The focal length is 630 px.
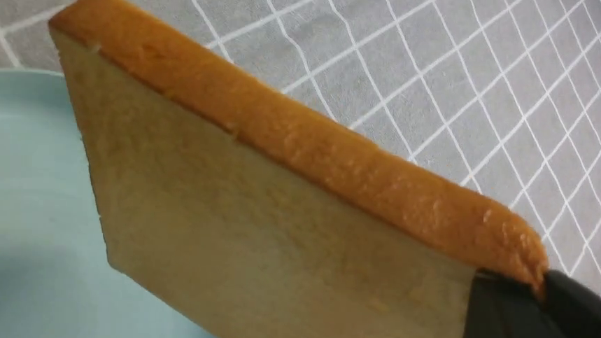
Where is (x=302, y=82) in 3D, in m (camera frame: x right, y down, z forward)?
(0.001, -0.053, 0.389)

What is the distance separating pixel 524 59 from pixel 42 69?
1.561 feet

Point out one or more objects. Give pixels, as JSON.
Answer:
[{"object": "slice", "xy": [253, 234]}]

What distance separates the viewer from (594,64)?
0.74 meters

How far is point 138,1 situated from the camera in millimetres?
315

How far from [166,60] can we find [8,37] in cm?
17.5

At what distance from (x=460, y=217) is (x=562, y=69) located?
0.62 metres

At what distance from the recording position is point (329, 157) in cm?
11.7

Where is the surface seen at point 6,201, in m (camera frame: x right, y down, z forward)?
(-0.117, 0.013, 0.247)

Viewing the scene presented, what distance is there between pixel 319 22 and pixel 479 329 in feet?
1.08

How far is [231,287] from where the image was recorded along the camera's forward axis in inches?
6.88

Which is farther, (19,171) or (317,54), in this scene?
(317,54)

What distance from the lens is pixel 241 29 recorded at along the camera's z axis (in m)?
0.36

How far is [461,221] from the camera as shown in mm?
112

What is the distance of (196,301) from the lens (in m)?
0.20

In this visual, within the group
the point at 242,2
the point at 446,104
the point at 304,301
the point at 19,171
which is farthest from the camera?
the point at 446,104

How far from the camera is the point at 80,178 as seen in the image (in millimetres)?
271

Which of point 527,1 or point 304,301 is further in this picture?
point 527,1
